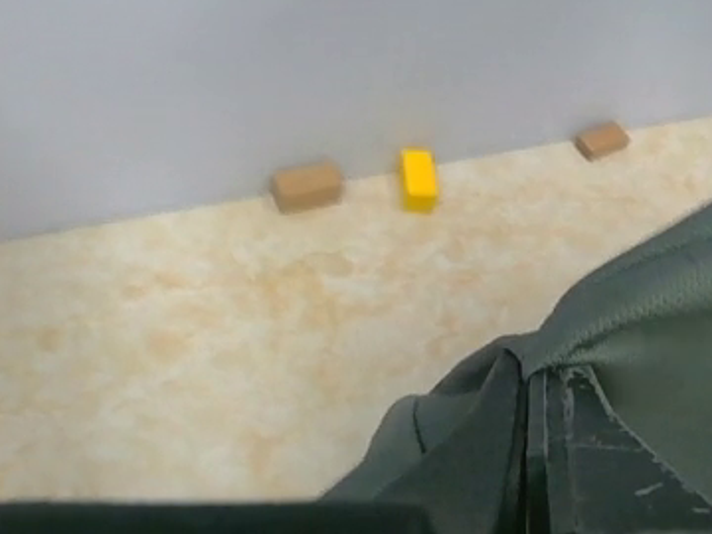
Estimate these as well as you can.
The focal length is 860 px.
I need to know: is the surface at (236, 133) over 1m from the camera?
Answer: no
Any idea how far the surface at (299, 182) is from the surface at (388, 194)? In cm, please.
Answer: 7.9cm
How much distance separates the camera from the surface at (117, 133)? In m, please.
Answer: 0.628m
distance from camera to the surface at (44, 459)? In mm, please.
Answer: 585mm
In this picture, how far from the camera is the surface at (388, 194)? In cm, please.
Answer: 73.8cm
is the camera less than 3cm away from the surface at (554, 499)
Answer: no
